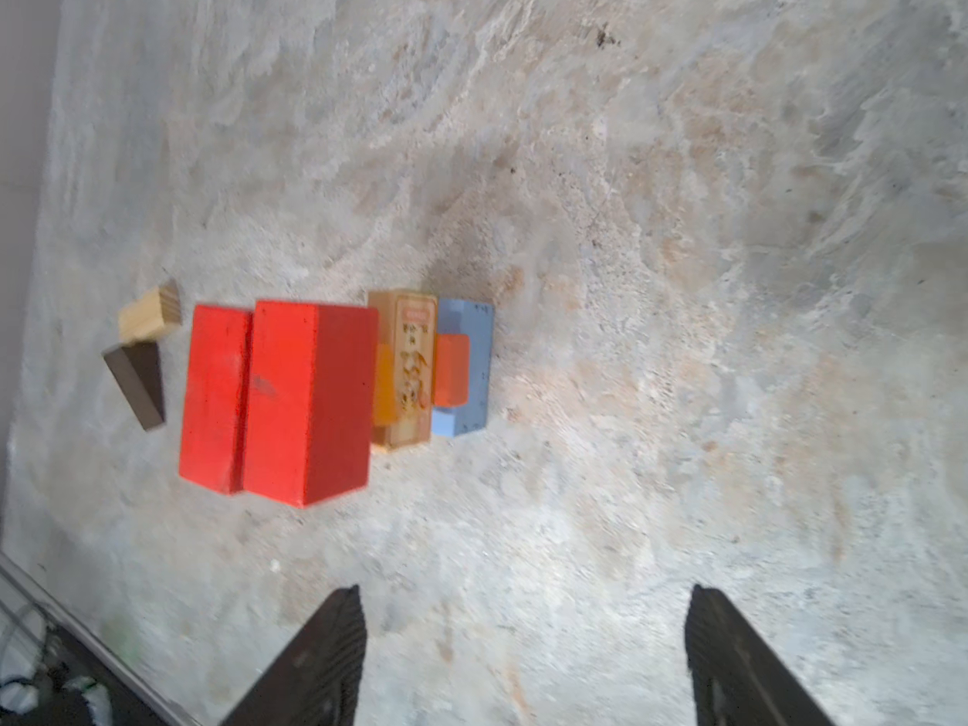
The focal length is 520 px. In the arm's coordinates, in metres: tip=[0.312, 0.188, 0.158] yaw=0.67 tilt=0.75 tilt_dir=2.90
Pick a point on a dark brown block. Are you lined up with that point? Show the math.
Dark brown block: pixel (130, 358)
Where the gripper would land if lowered straight down: (685, 482)
Error right in the image ≈ -0.404 m
Error up in the image ≈ 0.057 m
Image right, in the arm's axes = (cos(yaw), sin(yaw)) = (cos(0.67), sin(0.67)) = (0.784, 0.621)
Image up, in the arm's axes = (-sin(yaw), cos(yaw)) = (-0.621, 0.784)
Move = error right · image right + error up · image up = -0.404 · (0.784, 0.621) + 0.057 · (-0.621, 0.784) = (-0.352, -0.206) m
Target = tip + move = (0.312, 0.188) + (-0.352, -0.206) = (-0.040, -0.018) m
Distance to move = √((-0.352)² + (-0.206)²) = 0.408 m
Lined up (within 0.02 m)? 0.408 ≥ 0.02, so no
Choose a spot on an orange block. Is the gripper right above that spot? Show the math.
Orange block: pixel (450, 368)
Where the gripper would land if lowered straight down: (685, 482)
Error right in the image ≈ -0.089 m
Error up in the image ≈ 0.045 m
Image right, in the arm's axes = (cos(yaw), sin(yaw)) = (cos(0.67), sin(0.67)) = (0.784, 0.621)
Image up, in the arm's axes = (-sin(yaw), cos(yaw)) = (-0.621, 0.784)
Move = error right · image right + error up · image up = -0.089 · (0.784, 0.621) + 0.045 · (-0.621, 0.784) = (-0.098, -0.020) m
Target = tip + move = (0.312, 0.188) + (-0.098, -0.020) = (0.214, 0.168) m
Distance to move = √((-0.098)² + (-0.020)²) = 0.100 m
Lined up (within 0.02 m)? 0.100 ≥ 0.02, so no
